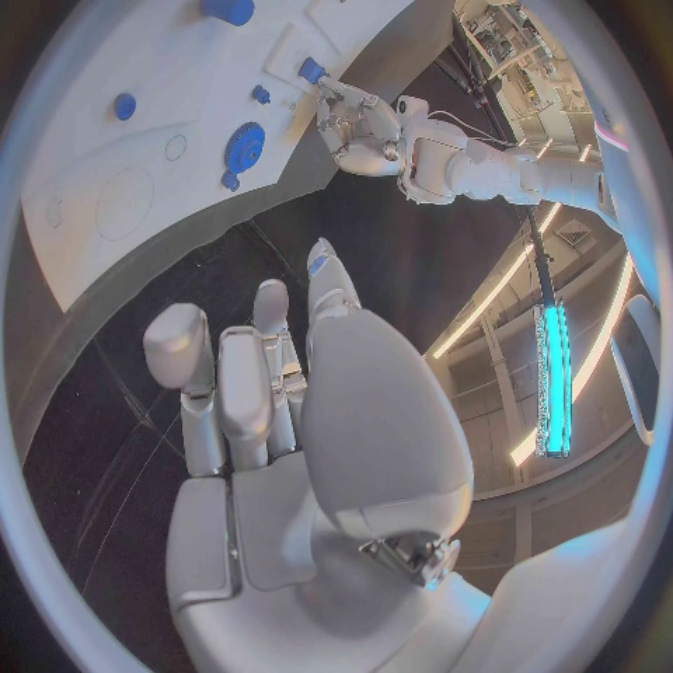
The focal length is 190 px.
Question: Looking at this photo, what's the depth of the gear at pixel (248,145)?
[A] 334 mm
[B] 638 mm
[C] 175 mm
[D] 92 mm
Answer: C

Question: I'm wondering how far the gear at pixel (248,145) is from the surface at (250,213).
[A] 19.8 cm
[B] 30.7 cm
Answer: A

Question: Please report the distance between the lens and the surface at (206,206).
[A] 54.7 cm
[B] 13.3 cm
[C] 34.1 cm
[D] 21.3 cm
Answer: D

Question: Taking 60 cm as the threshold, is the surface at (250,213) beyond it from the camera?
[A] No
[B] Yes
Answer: A

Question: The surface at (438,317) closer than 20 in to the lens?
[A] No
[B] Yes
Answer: A

